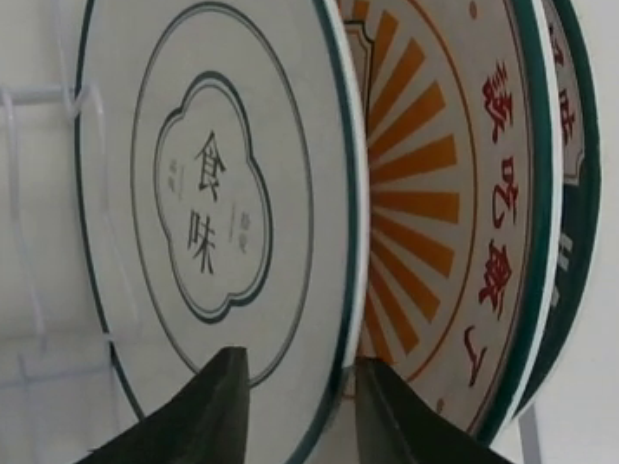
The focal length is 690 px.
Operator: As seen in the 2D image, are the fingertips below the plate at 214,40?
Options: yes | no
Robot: yes
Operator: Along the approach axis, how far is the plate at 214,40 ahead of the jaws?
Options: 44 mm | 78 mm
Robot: 78 mm
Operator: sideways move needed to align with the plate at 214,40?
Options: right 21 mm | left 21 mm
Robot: left 21 mm
